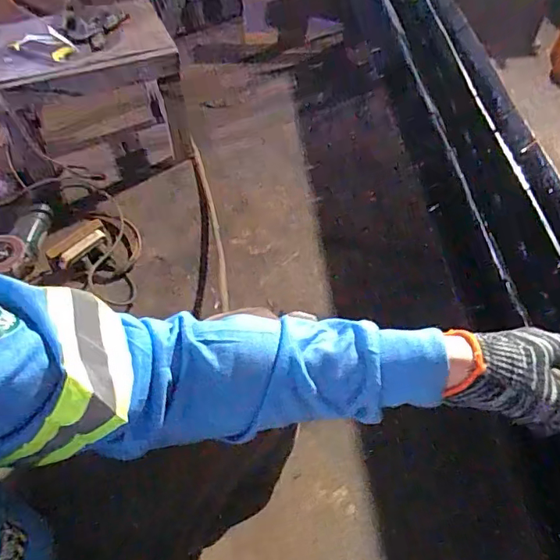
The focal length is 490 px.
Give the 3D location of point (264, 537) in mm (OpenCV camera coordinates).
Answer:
(-25, 406, 754)

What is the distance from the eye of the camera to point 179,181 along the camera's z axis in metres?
1.253

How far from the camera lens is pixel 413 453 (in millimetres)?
795

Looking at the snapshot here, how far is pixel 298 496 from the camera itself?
78.9 cm

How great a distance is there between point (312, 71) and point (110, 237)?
841 millimetres

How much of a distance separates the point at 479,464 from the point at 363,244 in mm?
518

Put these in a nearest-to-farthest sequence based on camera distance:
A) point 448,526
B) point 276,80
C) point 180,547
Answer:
point 180,547 → point 448,526 → point 276,80

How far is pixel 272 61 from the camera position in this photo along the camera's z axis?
1.546 meters

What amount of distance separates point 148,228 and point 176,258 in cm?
12.7

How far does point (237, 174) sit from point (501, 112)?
0.638m

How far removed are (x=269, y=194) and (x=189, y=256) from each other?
0.271m

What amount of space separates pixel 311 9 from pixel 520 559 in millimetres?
1509

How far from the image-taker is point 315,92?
1.459 meters

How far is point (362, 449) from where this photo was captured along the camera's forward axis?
82.9 centimetres

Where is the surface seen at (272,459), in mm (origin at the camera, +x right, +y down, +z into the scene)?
(-8, 182, 488)

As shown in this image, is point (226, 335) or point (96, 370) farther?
point (226, 335)

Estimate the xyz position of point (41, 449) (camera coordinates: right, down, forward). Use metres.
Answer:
(-0.139, 0.099, 0.287)

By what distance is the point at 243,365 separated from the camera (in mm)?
340

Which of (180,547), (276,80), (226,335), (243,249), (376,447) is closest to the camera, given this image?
(226,335)

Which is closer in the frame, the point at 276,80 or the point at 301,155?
the point at 301,155

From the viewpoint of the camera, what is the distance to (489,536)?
705 mm

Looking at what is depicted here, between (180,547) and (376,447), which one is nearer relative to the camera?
(180,547)

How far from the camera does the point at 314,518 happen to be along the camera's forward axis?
76.3cm
